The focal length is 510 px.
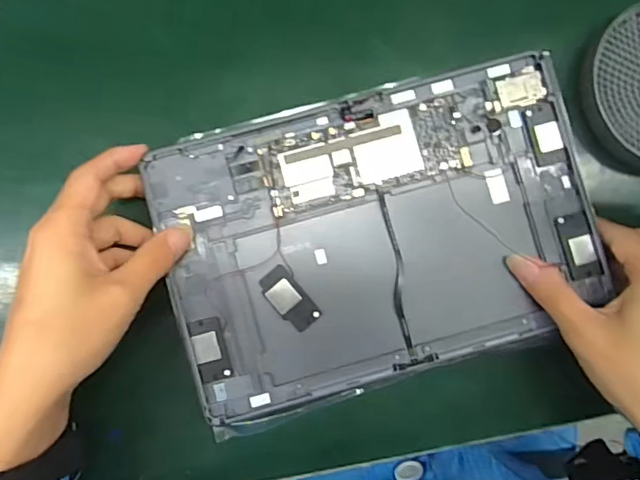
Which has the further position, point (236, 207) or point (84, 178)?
point (236, 207)

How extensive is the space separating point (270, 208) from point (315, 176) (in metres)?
0.034

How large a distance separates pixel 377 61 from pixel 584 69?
0.139 metres

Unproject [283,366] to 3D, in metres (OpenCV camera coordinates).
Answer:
(-0.022, 0.075, 0.309)

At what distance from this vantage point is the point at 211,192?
30.6 centimetres

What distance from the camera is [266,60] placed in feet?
1.156

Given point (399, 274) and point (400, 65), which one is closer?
point (399, 274)

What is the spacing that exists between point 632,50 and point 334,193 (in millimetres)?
233

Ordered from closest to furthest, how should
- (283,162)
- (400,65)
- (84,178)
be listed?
1. (84,178)
2. (283,162)
3. (400,65)

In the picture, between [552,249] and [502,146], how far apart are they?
70 millimetres

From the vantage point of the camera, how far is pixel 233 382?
30.5 cm

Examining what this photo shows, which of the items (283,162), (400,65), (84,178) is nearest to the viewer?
(84,178)

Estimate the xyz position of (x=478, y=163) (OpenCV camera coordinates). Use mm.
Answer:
(98, -48, 316)

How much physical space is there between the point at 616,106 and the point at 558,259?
12.2 cm

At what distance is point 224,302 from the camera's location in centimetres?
30.7

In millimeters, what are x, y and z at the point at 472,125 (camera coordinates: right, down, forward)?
(94, -71, 314)

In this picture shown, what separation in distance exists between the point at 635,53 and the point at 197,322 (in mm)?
343

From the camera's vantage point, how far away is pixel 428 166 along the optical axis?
312mm

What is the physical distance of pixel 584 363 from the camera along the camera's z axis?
29.2 centimetres

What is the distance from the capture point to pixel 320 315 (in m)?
0.310

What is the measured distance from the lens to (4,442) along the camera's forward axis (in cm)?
23.5

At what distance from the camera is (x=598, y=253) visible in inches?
12.32
